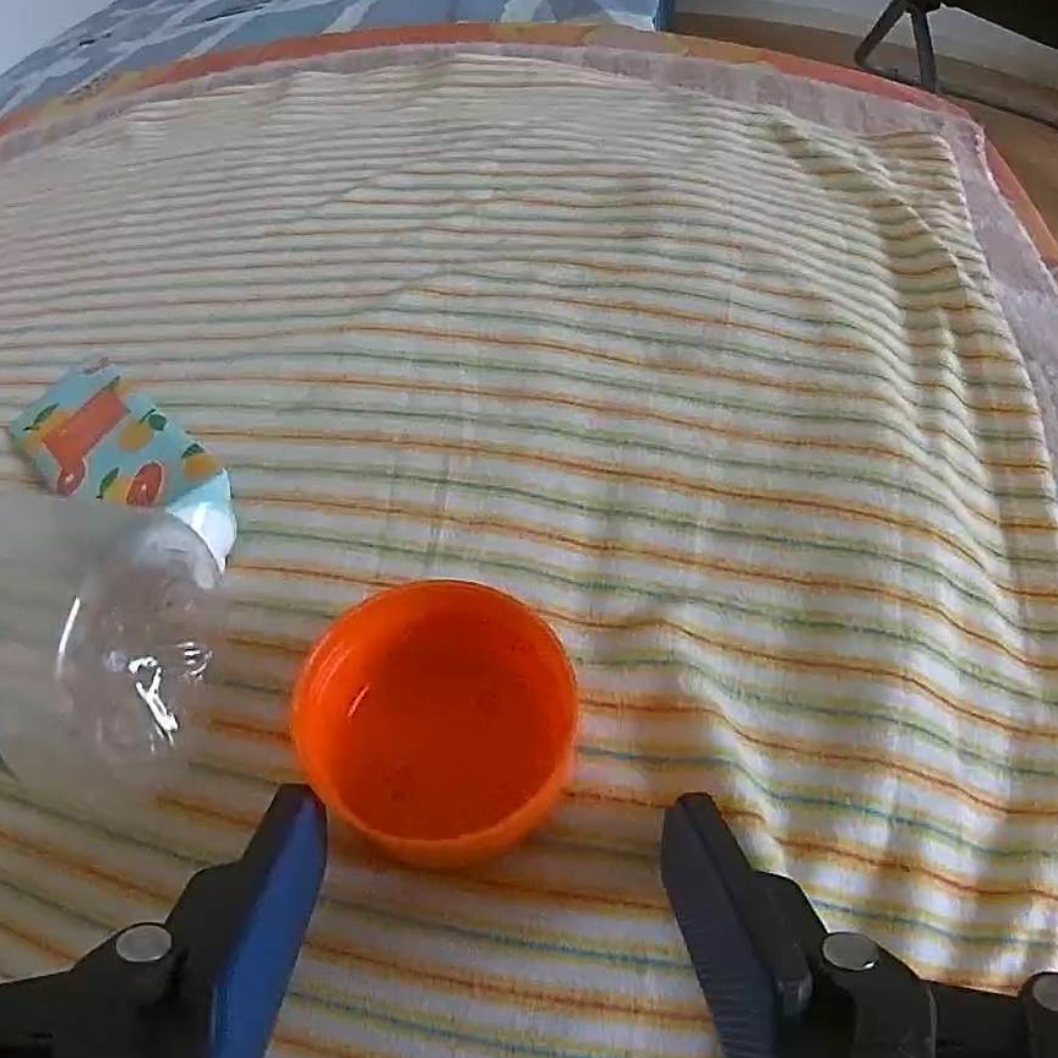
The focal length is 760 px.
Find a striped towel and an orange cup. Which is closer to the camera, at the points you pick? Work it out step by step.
Striped towel: at (601, 303), depth ≈ 19.2 cm
Orange cup: at (435, 718), depth ≈ 12.9 cm
Comparison: 12.9 < 19.2
Answer: orange cup
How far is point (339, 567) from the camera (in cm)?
15.9
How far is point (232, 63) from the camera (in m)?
0.383
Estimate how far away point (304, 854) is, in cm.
10.0
